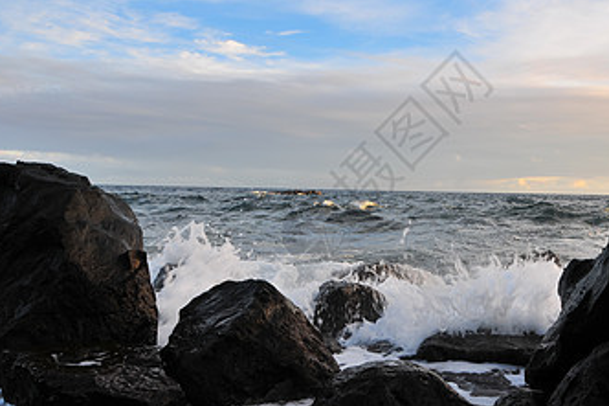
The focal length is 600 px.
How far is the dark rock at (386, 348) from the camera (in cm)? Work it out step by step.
Endpoints: (366, 347), (402, 347)
Physical size ≈ 36.1 cm
Apparent size = 402 - 366 = 36 px
Distance from the camera = focal length · physical size / apparent size = 600 · 36.1 / 36 = 601.7 cm
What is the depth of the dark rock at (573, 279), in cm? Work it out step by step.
Endpoints: (595, 260), (561, 305)
Physical size ≈ 43.7 cm
Apparent size = √((595 - 561)² + (305 - 260)²) = 56 px
Distance from the camera = focal length · physical size / apparent size = 600 · 43.7 / 56 = 468.2 cm
